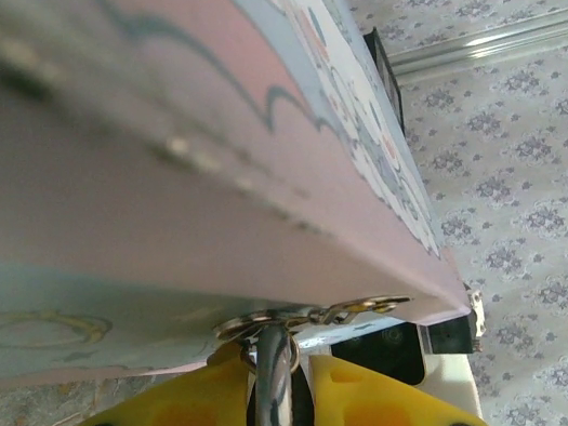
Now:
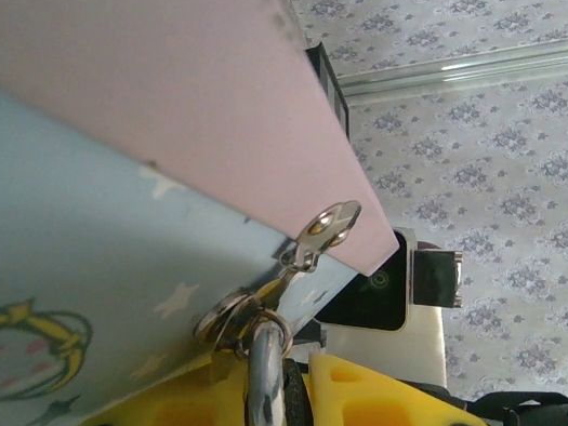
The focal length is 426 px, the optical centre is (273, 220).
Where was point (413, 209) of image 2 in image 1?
[473, 187]
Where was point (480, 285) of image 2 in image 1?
[552, 262]
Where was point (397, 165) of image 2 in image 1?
[452, 144]
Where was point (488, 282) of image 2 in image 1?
[560, 258]
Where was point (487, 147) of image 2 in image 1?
[550, 116]
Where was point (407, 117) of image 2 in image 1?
[459, 92]
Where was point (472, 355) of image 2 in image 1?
[548, 334]
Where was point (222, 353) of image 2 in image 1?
moved
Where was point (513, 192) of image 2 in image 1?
out of view
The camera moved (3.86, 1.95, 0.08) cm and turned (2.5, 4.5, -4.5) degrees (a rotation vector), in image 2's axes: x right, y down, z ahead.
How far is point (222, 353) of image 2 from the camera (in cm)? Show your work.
In image 1: it moved, so can't triangulate
Estimated depth ≈ 8.7 cm
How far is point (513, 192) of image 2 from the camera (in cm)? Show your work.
In image 1: out of view, so can't triangulate
Estimated depth ≈ 67.6 cm
